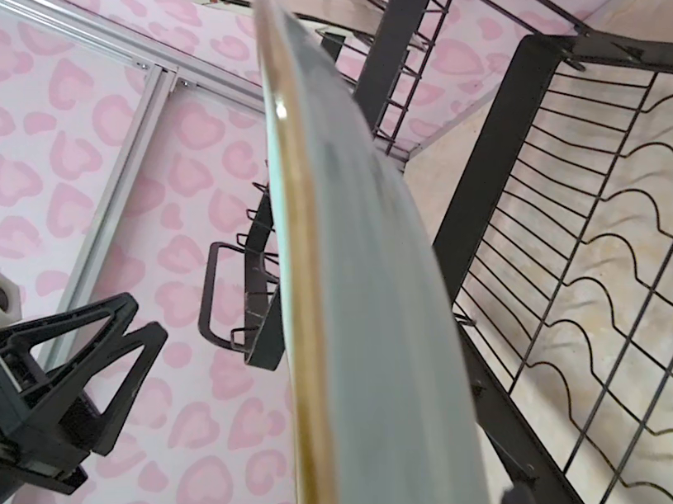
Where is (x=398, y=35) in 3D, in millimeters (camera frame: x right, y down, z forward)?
(32, -102, 273)

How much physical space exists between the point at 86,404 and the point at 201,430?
45.8cm

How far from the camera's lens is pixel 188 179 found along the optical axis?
885mm

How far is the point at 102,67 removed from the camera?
2.846 feet

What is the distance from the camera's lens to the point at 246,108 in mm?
925

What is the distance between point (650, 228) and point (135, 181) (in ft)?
2.251

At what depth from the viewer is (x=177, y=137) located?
0.888 m

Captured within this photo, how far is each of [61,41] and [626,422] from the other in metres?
0.855

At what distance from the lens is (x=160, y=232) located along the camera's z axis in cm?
86.3

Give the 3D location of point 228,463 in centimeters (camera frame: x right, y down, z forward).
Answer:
(-14.1, 27.4, 84.8)

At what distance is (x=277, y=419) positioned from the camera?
876 millimetres

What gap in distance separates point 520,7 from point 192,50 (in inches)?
19.78

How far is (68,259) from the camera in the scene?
82.3 cm

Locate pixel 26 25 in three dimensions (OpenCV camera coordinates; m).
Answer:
(-0.416, -0.296, 0.842)

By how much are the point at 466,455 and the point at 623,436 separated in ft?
1.128

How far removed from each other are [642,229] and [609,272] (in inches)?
1.63

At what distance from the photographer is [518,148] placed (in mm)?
537

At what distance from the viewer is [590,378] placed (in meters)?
0.402
